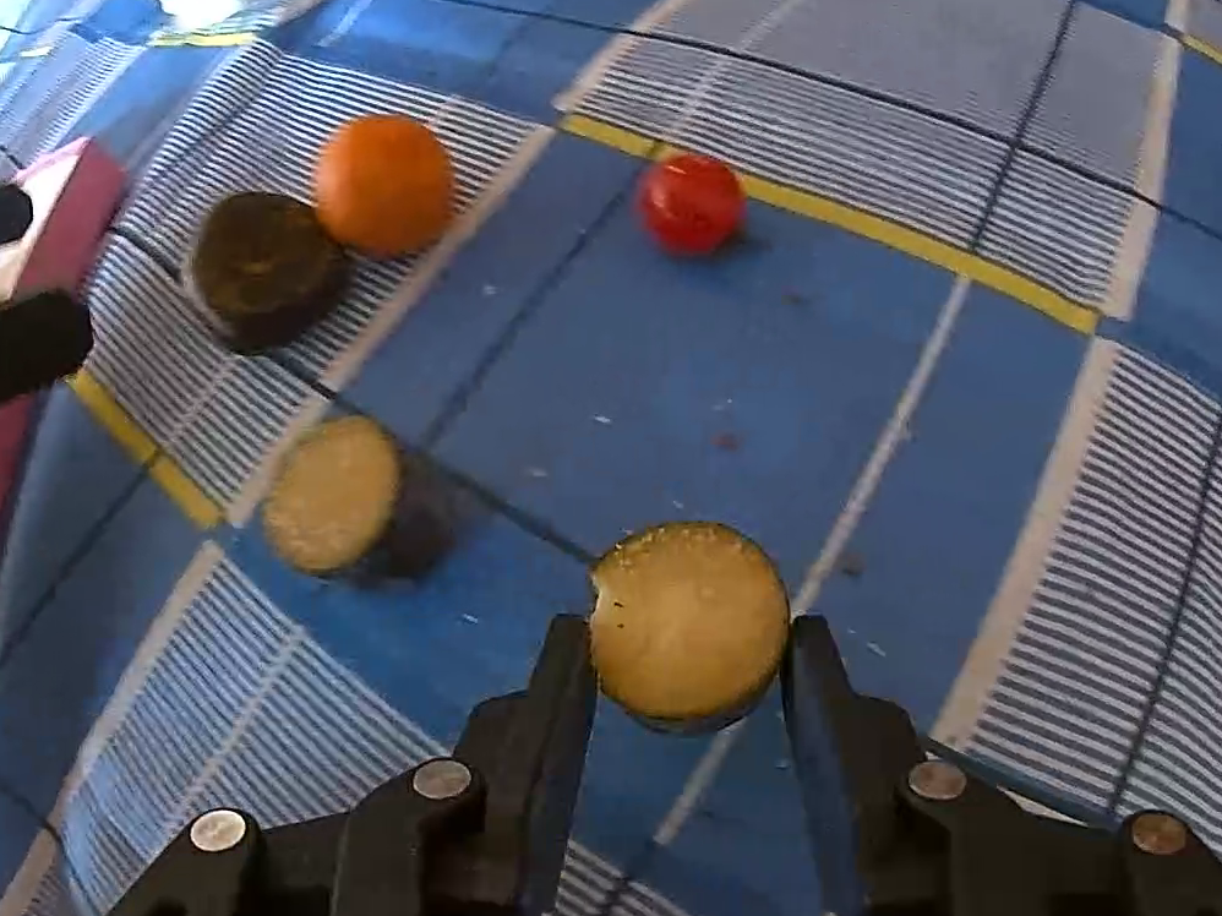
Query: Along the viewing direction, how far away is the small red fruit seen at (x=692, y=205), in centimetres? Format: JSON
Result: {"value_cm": 17.8}
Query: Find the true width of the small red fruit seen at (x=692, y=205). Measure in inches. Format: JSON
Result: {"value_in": 1.1}
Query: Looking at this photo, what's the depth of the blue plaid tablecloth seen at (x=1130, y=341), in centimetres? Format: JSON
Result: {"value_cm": 16.3}
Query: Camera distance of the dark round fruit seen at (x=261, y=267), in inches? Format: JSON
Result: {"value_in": 6.9}
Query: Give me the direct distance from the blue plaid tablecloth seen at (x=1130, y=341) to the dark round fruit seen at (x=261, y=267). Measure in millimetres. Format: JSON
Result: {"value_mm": 227}
